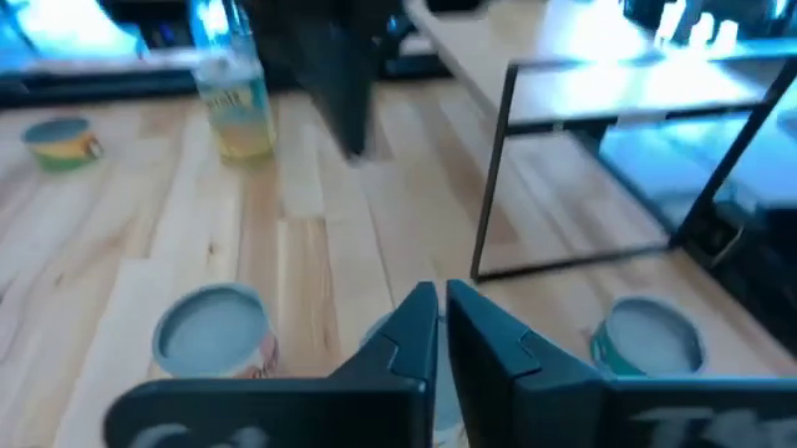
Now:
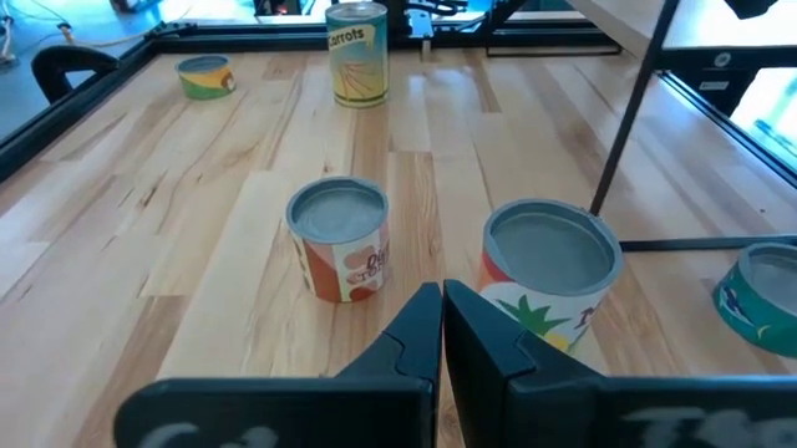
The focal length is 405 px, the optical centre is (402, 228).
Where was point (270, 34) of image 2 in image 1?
[143, 81]
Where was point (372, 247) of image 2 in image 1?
[254, 365]
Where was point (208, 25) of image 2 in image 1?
[65, 74]
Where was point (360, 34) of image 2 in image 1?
[236, 98]
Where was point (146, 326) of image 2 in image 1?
out of view
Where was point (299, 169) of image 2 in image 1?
[181, 253]
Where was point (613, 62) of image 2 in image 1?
hidden
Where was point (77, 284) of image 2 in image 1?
out of view
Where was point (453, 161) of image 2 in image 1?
[347, 224]
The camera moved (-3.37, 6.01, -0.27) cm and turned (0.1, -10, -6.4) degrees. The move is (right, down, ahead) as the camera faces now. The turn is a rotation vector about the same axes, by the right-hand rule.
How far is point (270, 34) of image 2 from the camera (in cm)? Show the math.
Match in image 1: (143, 81)
Lens distortion: small
With the camera's turn undone = (143, 81) rotated by (-0.1, 10, 6.4) degrees = (249, 72)
Shift in y = 72 - 34 = 38 px
Pixels from centre = 72 - 228 = -156 px
Depth = (focal length * move down - pixels from centre * move ahead) / shift = (405 * 6.01 - (-156) * (-0.27)) / 38 = (2434.05 - 42.12) / 38 = 2391.93 / 38 = 62.9 cm
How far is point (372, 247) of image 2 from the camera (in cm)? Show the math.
Match in image 1: (254, 365)
Lens distortion: small
With the camera's turn undone = (254, 365) rotated by (-0.1, 10, 6.4) degrees = (316, 346)
Shift in y = 346 - 247 = 99 px
Pixels from centre = 346 - 228 = 118 px
Depth = (focal length * move down - pixels from centre * move ahead) / shift = (405 * 6.01 - 118 * (-0.27)) / 99 = (2434.05 - (-31.86)) / 99 = 2465.91 / 99 = 24.9 cm
